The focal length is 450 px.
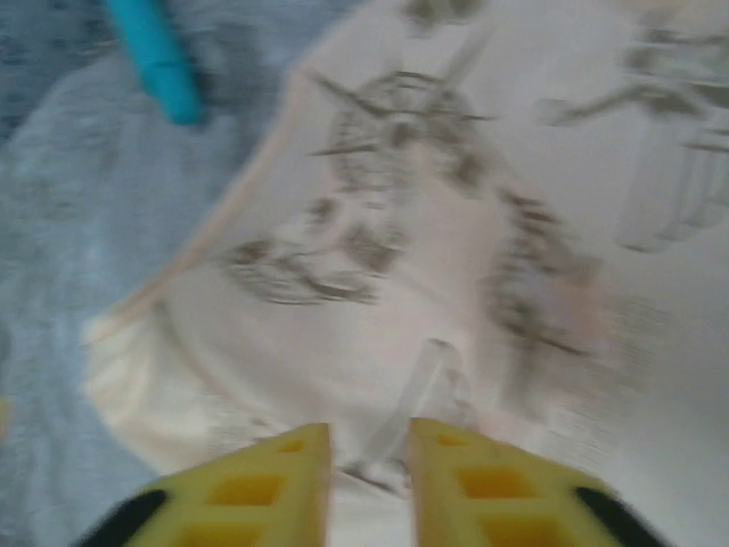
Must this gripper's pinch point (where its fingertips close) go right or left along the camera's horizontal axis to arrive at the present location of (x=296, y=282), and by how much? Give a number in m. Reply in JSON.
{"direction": "left", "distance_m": 0.037}

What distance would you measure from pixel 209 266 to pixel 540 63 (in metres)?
0.202

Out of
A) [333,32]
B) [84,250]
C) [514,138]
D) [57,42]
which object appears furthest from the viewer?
[57,42]

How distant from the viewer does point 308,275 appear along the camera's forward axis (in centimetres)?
22.7

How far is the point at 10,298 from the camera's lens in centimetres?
31.1

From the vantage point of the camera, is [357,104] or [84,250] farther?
[84,250]

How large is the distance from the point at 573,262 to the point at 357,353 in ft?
0.333

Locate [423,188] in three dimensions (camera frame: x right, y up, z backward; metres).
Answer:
(0.028, 0.042, -0.217)

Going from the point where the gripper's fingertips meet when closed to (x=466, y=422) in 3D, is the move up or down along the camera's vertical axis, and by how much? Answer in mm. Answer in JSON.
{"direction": "down", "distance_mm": 25}

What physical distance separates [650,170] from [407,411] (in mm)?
143

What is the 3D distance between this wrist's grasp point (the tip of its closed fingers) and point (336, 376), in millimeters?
115

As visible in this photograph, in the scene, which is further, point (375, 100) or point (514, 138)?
point (375, 100)

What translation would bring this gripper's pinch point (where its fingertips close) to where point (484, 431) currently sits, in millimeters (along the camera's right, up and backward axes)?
(46, -27, -83)

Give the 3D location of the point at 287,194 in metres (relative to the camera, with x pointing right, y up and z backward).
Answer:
(-0.043, 0.044, -0.246)

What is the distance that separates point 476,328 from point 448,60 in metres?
0.141

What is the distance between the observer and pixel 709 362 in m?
0.157

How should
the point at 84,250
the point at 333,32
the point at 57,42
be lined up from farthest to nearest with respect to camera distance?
the point at 57,42
the point at 84,250
the point at 333,32

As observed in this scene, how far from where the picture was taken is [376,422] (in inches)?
7.64

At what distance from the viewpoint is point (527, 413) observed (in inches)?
6.82

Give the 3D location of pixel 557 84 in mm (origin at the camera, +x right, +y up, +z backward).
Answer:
(89, 88, -206)

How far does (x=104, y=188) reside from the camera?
0.306m

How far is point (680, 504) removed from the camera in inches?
5.80

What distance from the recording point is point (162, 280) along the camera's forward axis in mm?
263

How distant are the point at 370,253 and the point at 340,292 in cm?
2.4

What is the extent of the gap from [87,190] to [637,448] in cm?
35.4

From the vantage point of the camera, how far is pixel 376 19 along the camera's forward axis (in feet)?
0.842
